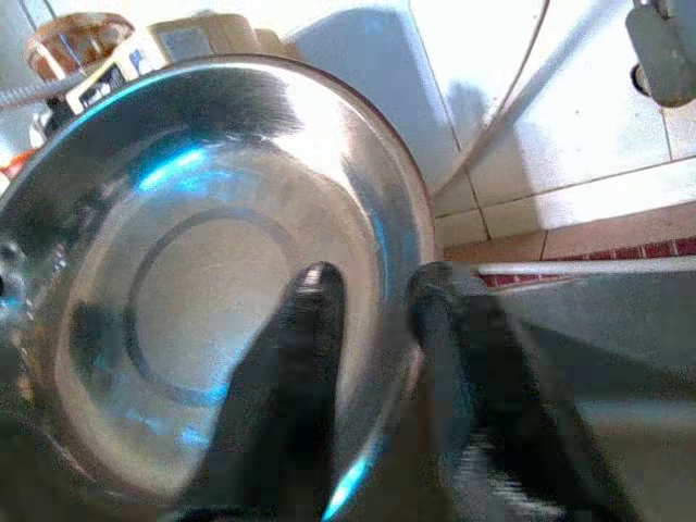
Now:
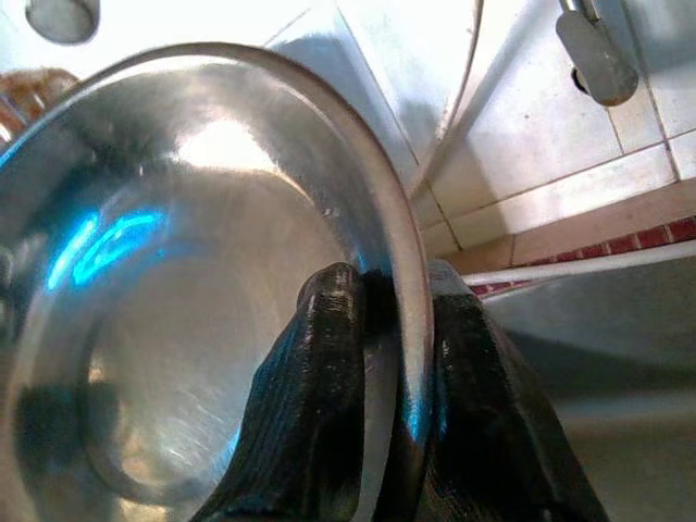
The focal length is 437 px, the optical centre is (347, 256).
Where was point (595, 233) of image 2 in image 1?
[631, 235]
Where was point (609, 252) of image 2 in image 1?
[644, 256]
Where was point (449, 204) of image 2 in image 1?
[485, 192]
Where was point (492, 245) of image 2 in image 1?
[523, 237]
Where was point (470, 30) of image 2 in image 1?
[536, 17]
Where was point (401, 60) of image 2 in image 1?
[458, 41]
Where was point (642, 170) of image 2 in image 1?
[689, 178]
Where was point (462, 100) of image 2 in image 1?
[515, 88]
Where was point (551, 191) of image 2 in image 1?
[592, 190]
